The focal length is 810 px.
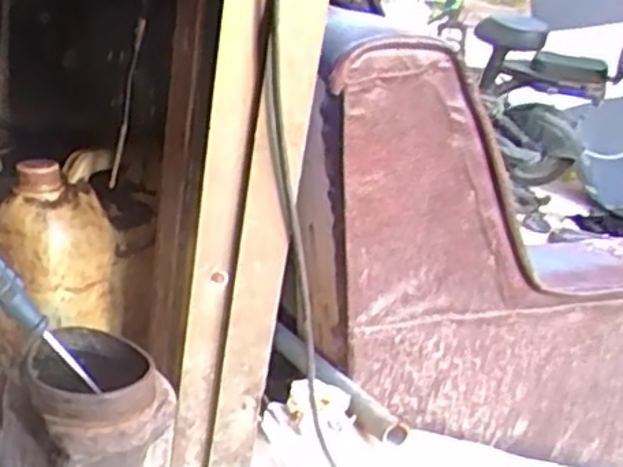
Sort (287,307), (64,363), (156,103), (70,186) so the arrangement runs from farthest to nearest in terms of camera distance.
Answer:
(287,307) → (156,103) → (70,186) → (64,363)

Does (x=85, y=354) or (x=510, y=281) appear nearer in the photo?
(x=85, y=354)

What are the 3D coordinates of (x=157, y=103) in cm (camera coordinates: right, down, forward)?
(-17.0, -14.4, 88.5)

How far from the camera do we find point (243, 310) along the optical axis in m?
0.681

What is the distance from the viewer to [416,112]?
2.896 feet

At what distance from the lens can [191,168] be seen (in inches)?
25.27

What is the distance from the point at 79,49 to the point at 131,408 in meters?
0.604

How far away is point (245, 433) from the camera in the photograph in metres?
0.732

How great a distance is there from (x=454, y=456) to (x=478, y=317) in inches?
7.09

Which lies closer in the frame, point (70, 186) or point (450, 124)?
point (70, 186)

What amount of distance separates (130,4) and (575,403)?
0.811m

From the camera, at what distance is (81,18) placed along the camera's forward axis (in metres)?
0.988

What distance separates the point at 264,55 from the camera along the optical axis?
0.577 meters

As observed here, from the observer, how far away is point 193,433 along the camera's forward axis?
716 millimetres

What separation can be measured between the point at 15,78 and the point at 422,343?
2.214 ft

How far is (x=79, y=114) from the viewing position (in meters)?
1.107

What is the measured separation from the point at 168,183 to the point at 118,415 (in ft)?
0.679

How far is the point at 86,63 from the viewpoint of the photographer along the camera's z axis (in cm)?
104.1

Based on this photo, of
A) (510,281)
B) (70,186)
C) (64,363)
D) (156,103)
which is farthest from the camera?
(510,281)

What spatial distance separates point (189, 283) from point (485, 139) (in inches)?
16.50

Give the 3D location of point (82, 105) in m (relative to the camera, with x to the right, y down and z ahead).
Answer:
(-0.315, -0.177, 1.095)

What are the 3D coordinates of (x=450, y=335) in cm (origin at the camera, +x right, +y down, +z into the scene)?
(17.3, 12.9, 104.2)

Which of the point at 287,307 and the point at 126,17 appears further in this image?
the point at 287,307
